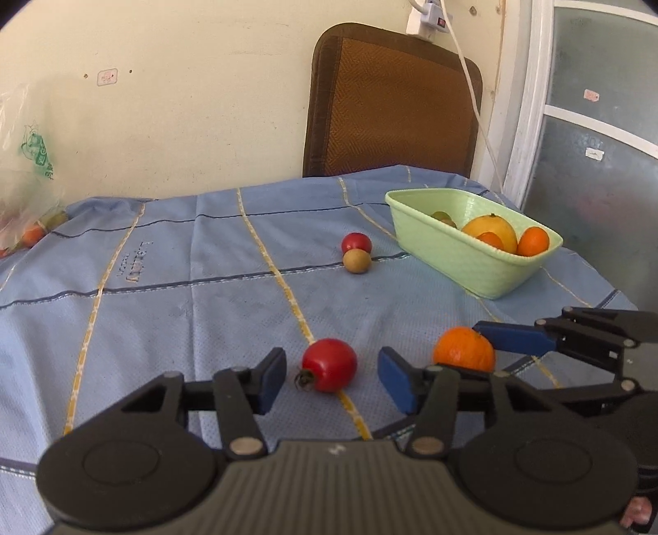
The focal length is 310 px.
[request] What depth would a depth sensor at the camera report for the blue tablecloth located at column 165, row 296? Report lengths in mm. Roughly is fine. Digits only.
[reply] 211
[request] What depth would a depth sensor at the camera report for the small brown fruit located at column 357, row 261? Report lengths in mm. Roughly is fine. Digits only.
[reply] 260
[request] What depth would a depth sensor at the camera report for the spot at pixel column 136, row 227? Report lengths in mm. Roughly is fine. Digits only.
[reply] 323
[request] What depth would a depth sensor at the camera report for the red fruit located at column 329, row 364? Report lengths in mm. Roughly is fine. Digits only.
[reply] 146
